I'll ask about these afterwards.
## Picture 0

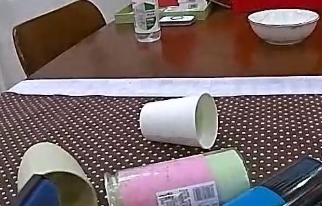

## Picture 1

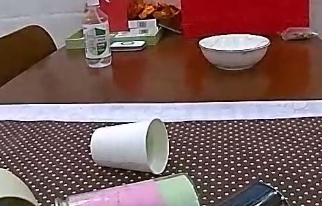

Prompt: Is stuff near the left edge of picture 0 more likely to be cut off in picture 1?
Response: yes

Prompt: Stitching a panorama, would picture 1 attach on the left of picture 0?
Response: no

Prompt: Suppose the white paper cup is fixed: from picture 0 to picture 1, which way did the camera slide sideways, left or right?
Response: right

